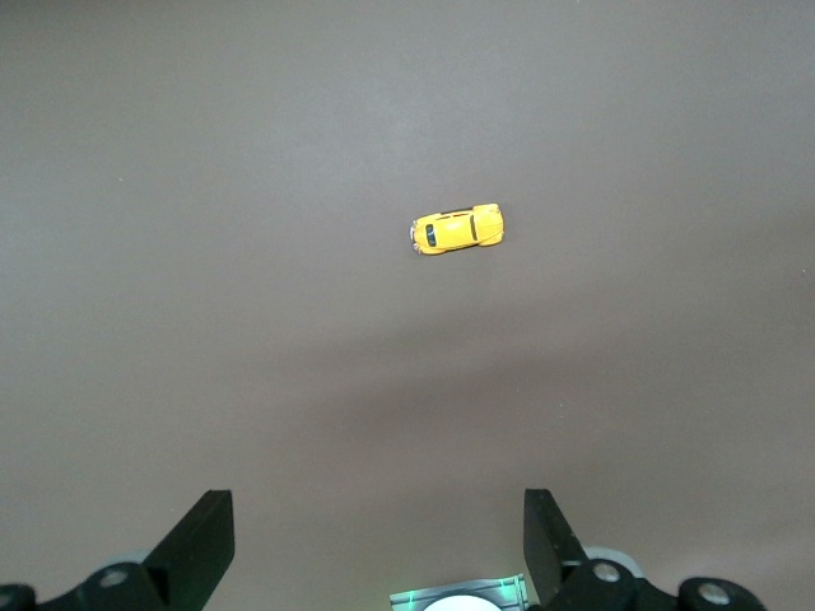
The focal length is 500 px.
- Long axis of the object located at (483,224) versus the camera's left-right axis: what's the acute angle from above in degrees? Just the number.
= 8
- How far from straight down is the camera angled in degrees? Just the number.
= 11
